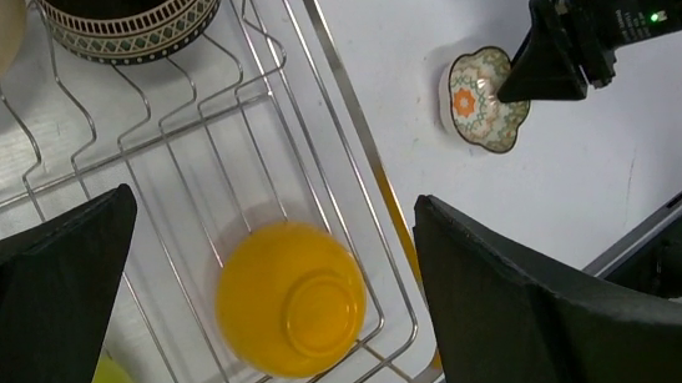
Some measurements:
Distance from the fingertips to the dish rack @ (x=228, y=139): 24 cm.
Ignoring sideways offset, the bowl @ (x=289, y=291) is ahead of the fingertips along the tool axis by 4 cm.
